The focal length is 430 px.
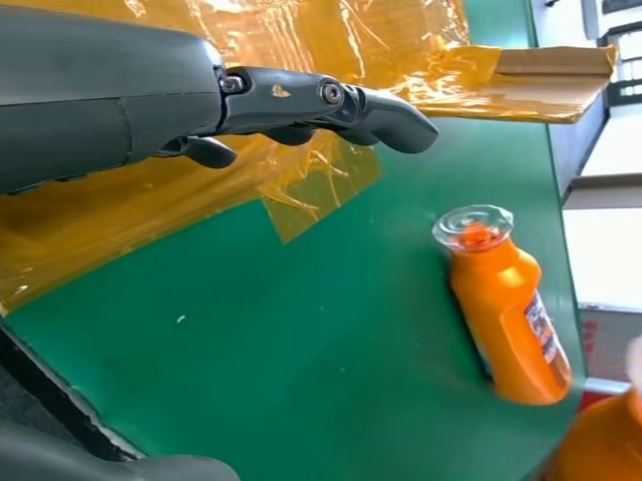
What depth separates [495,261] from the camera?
0.873 feet

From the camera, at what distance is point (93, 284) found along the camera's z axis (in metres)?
0.120

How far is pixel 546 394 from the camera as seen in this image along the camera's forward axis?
0.997ft

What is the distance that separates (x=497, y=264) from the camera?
26.7 cm

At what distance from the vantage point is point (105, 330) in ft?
0.400

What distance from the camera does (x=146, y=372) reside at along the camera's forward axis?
13.1 cm
